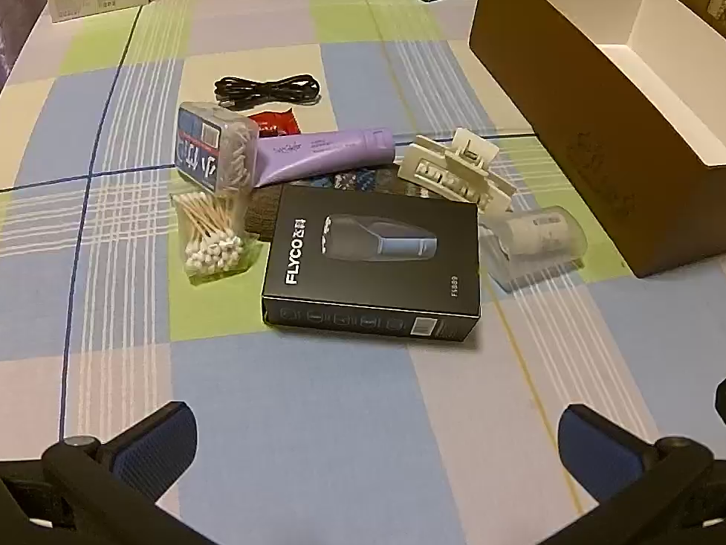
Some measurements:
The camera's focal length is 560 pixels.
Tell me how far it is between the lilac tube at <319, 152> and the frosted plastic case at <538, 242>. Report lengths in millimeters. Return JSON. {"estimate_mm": 170}
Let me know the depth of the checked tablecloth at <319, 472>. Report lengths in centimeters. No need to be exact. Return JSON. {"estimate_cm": 29}
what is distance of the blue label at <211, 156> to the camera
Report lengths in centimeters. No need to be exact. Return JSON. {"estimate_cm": 37}
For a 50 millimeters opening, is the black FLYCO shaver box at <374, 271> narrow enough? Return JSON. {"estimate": false}
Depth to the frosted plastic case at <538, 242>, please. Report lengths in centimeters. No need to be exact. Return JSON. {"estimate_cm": 37}
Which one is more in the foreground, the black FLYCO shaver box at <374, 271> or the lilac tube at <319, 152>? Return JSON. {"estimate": "black FLYCO shaver box"}
